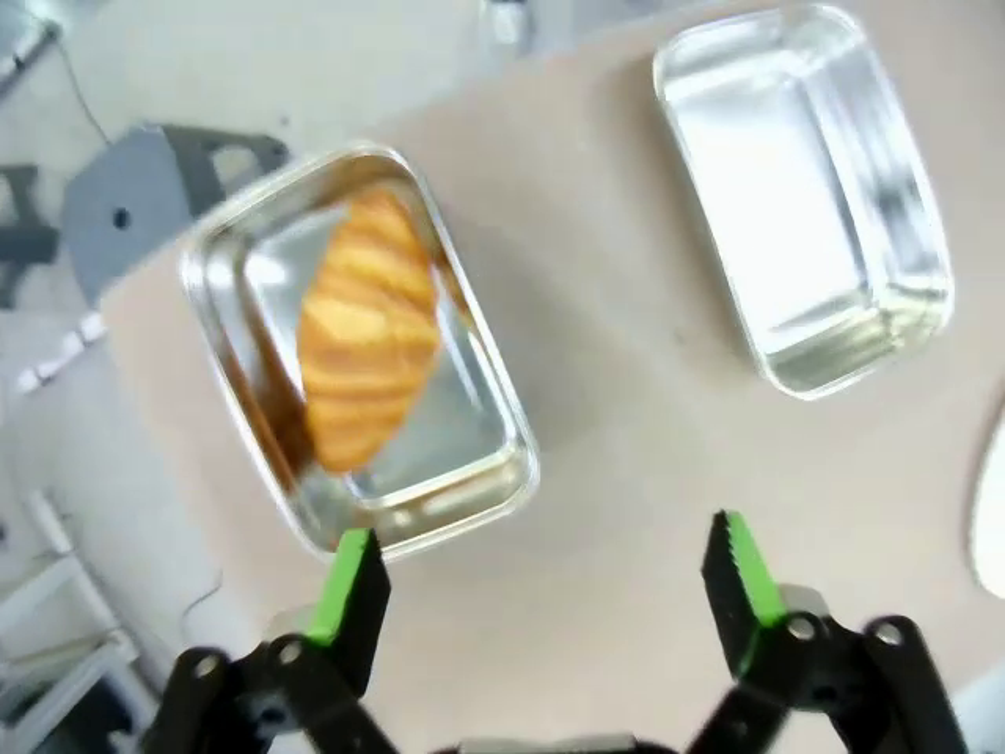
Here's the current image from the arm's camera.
the bread at pixel 365,330 measured width	2.7 in
the bread at pixel 365,330 estimated length	5.5 in
closer one (the bread at pixel 365,330, the container at pixel 506,412)	The bread
Euclidean distance the container at pixel 506,412 to the bread at pixel 365,330	3.6 in
